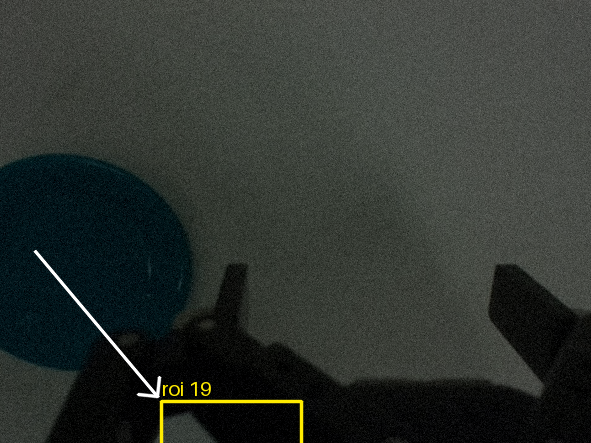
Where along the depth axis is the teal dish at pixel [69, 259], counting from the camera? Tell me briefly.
The camera is 191 mm from the teal dish at pixel [69, 259].
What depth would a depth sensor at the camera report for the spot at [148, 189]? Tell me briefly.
Estimated at 185 mm.
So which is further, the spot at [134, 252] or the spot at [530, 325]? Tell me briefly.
The spot at [134, 252] is further.
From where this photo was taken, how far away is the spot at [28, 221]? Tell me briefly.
That's 184 mm.
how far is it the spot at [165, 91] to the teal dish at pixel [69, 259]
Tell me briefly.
Roughly 83 mm in a straight line.
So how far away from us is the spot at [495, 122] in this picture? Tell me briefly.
It's roughly 194 mm from the lens.
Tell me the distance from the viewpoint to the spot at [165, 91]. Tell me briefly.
Roughly 179 mm.
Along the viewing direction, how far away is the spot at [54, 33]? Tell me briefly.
169 mm from the camera.
